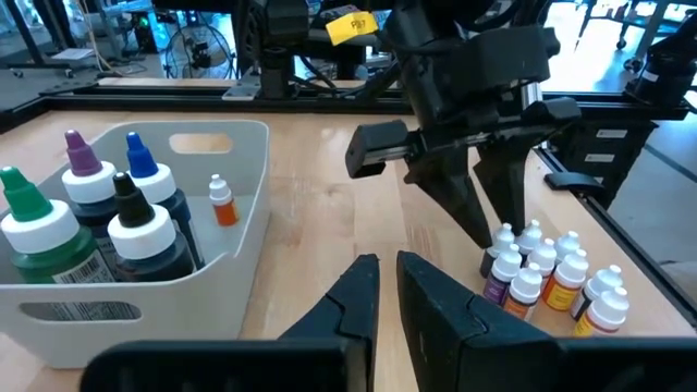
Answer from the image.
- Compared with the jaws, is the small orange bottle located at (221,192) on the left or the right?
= left
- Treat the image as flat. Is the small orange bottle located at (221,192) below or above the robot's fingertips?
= above
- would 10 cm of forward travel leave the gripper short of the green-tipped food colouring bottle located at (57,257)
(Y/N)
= N
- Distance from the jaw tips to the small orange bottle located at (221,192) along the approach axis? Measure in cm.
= 18.8
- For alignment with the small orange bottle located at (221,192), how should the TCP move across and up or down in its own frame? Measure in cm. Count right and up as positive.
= (-12.2, -4.1)
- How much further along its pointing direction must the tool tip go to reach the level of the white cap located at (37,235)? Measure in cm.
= 5.7
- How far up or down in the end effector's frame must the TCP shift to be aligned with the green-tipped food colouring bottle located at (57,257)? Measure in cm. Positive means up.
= -3.3
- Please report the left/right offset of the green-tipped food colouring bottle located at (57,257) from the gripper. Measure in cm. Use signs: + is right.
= -16.0
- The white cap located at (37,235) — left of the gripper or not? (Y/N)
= Y
